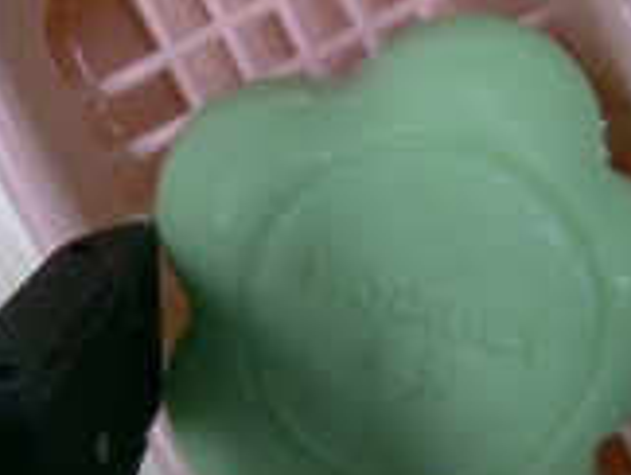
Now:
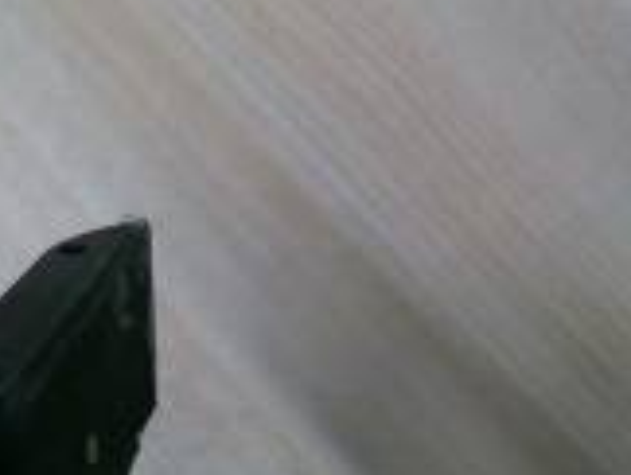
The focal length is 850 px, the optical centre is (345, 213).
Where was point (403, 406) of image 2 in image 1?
out of view
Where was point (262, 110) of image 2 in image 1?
out of view
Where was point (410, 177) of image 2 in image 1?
out of view
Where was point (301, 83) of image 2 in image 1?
out of view
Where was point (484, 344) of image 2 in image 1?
out of view
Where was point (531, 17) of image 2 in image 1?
out of view
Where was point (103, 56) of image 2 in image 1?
out of view
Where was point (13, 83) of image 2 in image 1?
out of view
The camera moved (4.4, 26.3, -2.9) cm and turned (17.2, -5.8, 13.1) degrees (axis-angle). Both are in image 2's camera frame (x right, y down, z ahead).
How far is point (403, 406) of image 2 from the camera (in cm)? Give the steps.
In image 1: out of view, so can't triangulate
Depth by eye ≈ 12.7 cm
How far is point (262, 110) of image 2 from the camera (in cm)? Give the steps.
In image 1: out of view, so can't triangulate
Depth by eye ≈ 13.6 cm
